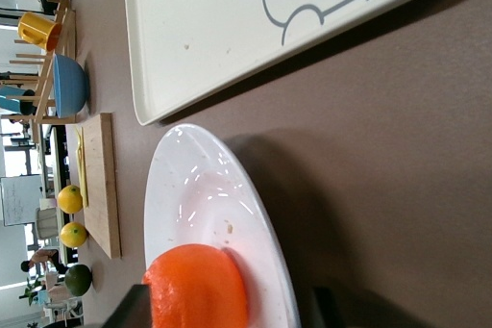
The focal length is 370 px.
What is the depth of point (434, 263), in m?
0.127
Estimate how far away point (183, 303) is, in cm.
20.6
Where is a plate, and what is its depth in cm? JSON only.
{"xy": [202, 198], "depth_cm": 26.8}
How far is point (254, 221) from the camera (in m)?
0.211
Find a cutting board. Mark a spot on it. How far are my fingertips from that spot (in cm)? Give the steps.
Where the fingertips would meet: pixel (232, 302), depth ≈ 16.4 cm
Cutting board: pixel (102, 211), depth ≈ 64.6 cm
Ahead = object depth - fingertip depth = 64.6 - 16.4 = 48.2 cm
Right of the fingertips ≈ -25.9 cm
Down from the fingertips ≈ 1.7 cm
Distance = sqrt(ahead^2 + right^2 + down^2) = sqrt(48.2^2 + (-25.9)^2 + 1.7^2) = 54.7 cm
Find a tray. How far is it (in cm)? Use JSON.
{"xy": [223, 6], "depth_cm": 23.8}
